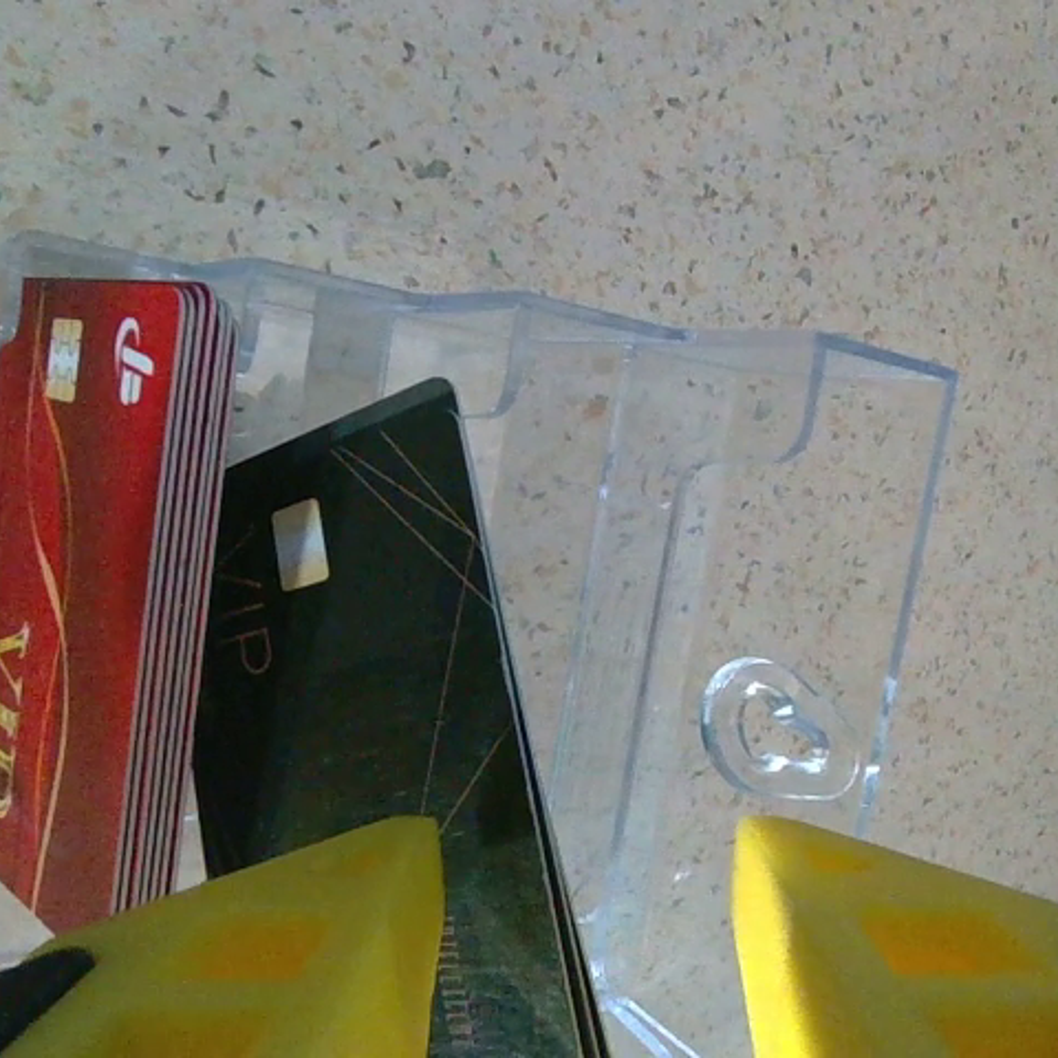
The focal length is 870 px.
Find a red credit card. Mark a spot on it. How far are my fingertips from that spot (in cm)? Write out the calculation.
Where the fingertips would meet: pixel (586, 858), depth ≈ 9.3 cm
Red credit card: pixel (82, 380), depth ≈ 11.0 cm
Ahead = object depth - fingertip depth = 11.0 - 9.3 = 1.7 cm
Right of the fingertips ≈ -6.5 cm
Down from the fingertips ≈ -5.5 cm
Straight-line distance = sqrt(ahead^2 + right^2 + down^2) = sqrt(1.7^2 + (-6.5)^2 + (-5.5)^2) = 8.7 cm
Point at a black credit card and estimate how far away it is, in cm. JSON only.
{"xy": [358, 699], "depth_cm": 10.6}
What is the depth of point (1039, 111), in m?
0.26
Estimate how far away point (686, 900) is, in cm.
23.5
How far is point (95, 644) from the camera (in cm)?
10.8
